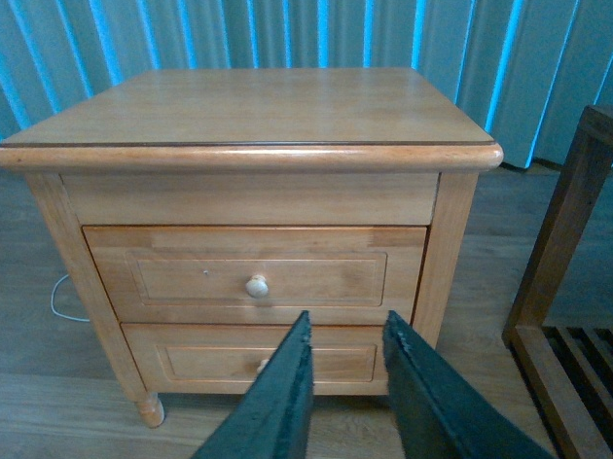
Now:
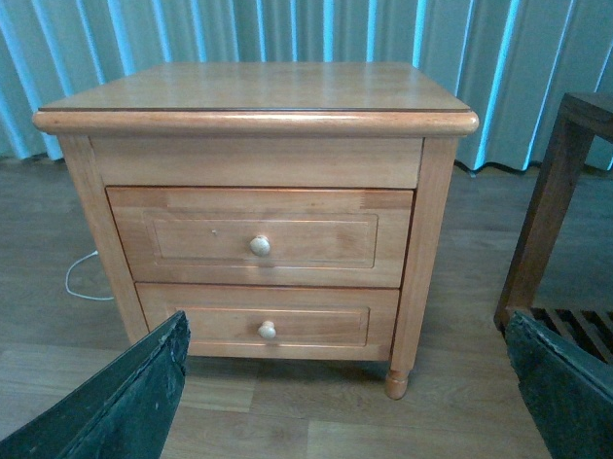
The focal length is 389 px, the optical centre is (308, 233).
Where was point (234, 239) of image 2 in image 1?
[227, 279]
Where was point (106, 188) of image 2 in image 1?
[82, 227]
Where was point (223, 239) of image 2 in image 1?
[216, 279]
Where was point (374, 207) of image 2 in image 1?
[383, 245]
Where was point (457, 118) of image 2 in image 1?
[480, 151]
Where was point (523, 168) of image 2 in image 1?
[526, 166]
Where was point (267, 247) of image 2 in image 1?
[264, 289]
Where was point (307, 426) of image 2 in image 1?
out of view
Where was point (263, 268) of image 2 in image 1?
[260, 308]
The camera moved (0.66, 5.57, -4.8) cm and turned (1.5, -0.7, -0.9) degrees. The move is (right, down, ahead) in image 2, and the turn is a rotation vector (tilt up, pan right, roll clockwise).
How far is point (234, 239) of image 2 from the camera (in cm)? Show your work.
Same point in image 1: (227, 279)
Lens distortion: small
Corrected for the turn = (227, 279) rotated by (-1.5, 0.7, 0.9) degrees = (231, 288)
Disparity in y = 288 - 239 = 49 px
Pixels from centre = 288 - 233 = 55 px
Depth = (focal length · move down - pixels from centre · move ahead) / disparity = (389 · 5.57 - 55 · (-4.8)) / 49 = (2166.73 - (-264)) / 49 = 2430.73 / 49 = 49.6 cm
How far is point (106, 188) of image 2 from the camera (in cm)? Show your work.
Same point in image 1: (82, 227)
Lens distortion: small
Corrected for the turn = (82, 227) rotated by (-1.5, 0.7, 0.9) degrees = (88, 234)
Disparity in y = 234 - 188 = 46 px
Pixels from centre = 234 - 233 = 1 px
Depth = (focal length · move down - pixels from centre · move ahead) / disparity = (389 · 5.57 - 1 · (-4.8)) / 46 = (2166.73 - (-4.8)) / 46 = 2171.53 / 46 = 47.2 cm
